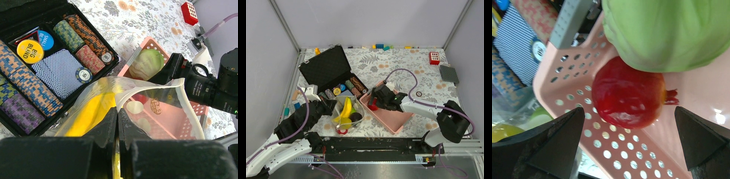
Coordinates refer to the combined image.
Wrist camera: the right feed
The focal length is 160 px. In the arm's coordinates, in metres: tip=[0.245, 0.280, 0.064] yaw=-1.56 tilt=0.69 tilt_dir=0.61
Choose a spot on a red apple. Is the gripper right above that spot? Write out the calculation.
Red apple: at (627, 97)
Spot straight below the gripper: (629, 111)
Error right in the image ≈ 0.003 m
Error up in the image ≈ 0.018 m
Image right, in the arm's axes = (cos(yaw), sin(yaw)) = (cos(-1.56), sin(-1.56)) = (0.011, -1.000)
Image up, in the arm's axes = (-sin(yaw), cos(yaw)) = (1.000, 0.011)
Move = error right × image right + error up × image up = 0.003 × (0.011, -1.000) + 0.018 × (1.000, 0.011) = (0.018, -0.003) m
Goal = tip + move = (0.245, 0.280) + (0.018, -0.003) = (0.263, 0.277) m
Length of the move = √(0.018² + (-0.003)²) = 0.018 m
Lined up (within 0.02 m)? 0.018 < 0.02, so yes
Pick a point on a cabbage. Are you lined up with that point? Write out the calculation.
Cabbage: at (672, 33)
Spot straight below the gripper: (629, 111)
Error right in the image ≈ 0.041 m
Error up in the image ≈ 0.067 m
Image right, in the arm's axes = (cos(yaw), sin(yaw)) = (cos(-1.56), sin(-1.56)) = (0.011, -1.000)
Image up, in the arm's axes = (-sin(yaw), cos(yaw)) = (1.000, 0.011)
Move = error right × image right + error up × image up = 0.041 × (0.011, -1.000) + 0.067 × (1.000, 0.011) = (0.067, -0.040) m
Goal = tip + move = (0.245, 0.280) + (0.067, -0.040) = (0.312, 0.240) m
Length of the move = √(0.067² + (-0.040)²) = 0.078 m
Lined up (within 0.02 m)? 0.078 ≥ 0.02, so no
